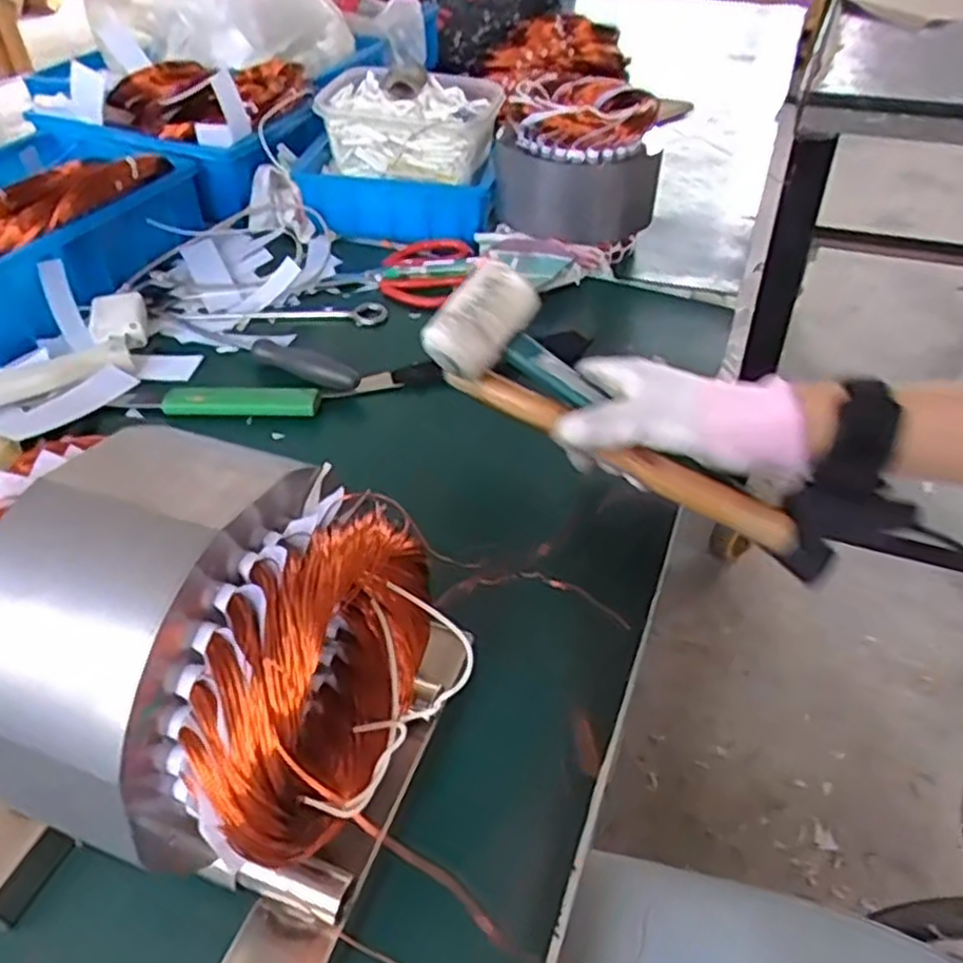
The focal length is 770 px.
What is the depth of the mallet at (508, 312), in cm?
45.4
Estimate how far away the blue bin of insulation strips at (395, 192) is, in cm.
78.0
